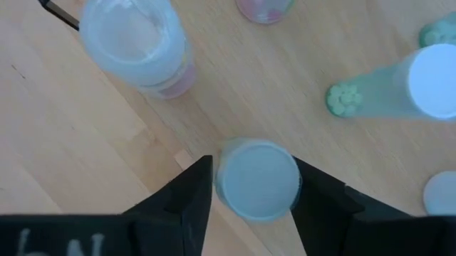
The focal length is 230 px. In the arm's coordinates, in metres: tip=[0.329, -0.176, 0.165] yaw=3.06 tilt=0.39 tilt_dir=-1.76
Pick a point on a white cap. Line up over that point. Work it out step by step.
White cap: at (258, 177)
Going straight down, the gripper lands at: (249, 165)
Gap right in the image ≈ -0.002 m
Gap up in the image ≈ 0.001 m
Image right, in the arm's axes = (cos(yaw), sin(yaw)) = (cos(3.06), sin(3.06)) = (-0.997, 0.082)
Image up, in the arm's axes = (-sin(yaw), cos(yaw)) = (-0.082, -0.997)
Move = gap right * image right + gap up * image up = -0.002 * (-0.997, 0.082) + 0.001 * (-0.082, -0.997) = (0.002, -0.001) m
Target = tip + move = (0.329, -0.176) + (0.002, -0.001) = (0.331, -0.177) m
Distance to move = sqrt(0.002^2 + (-0.001)^2) = 0.002 m
Lined up already (within 0.02 m)? 0.002 < 0.02, so yes
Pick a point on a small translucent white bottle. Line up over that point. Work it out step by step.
Small translucent white bottle: at (135, 43)
Going straight down, the gripper lands at: (249, 165)
Gap right in the image ≈ -0.042 m
Gap up in the image ≈ 0.045 m
Image right, in the arm's axes = (cos(yaw), sin(yaw)) = (cos(3.06), sin(3.06)) = (-0.997, 0.082)
Image up, in the arm's axes = (-sin(yaw), cos(yaw)) = (-0.082, -0.997)
Move = gap right * image right + gap up * image up = -0.042 * (-0.997, 0.082) + 0.045 * (-0.082, -0.997) = (0.038, -0.048) m
Target = tip + move = (0.329, -0.176) + (0.038, -0.048) = (0.367, -0.224) m
Distance to move = sqrt(0.038^2 + (-0.048)^2) = 0.061 m
Lined up already (within 0.02 m)? 0.061 >= 0.02, so no
